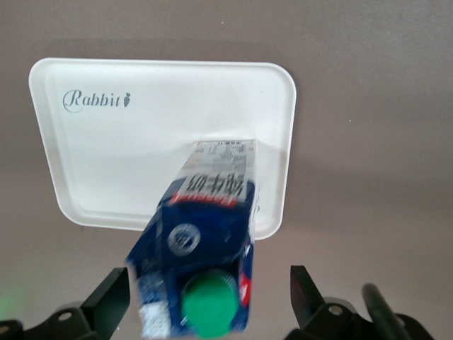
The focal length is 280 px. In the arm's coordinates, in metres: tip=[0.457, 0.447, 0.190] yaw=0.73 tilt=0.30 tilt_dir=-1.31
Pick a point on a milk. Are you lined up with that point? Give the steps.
Milk: pixel (213, 213)
Spot straight below the gripper: (210, 270)
Offset right in the image ≈ -0.001 m
Offset up in the image ≈ 0.028 m
Image right, in the arm's axes = (cos(yaw), sin(yaw)) = (cos(0.73), sin(0.73)) = (0.745, 0.667)
Image up, in the arm's axes = (-sin(yaw), cos(yaw)) = (-0.667, 0.745)
Move = offset right × image right + offset up × image up = -0.001 × (0.745, 0.667) + 0.028 × (-0.667, 0.745) = (-0.019, 0.020) m
Goal = tip + move = (0.457, 0.447) + (-0.019, 0.020) = (0.438, 0.467) m
Length of the move = √((-0.019)² + 0.020²) = 0.028 m
Lined up (within 0.02 m)? 0.028 ≥ 0.02, so no
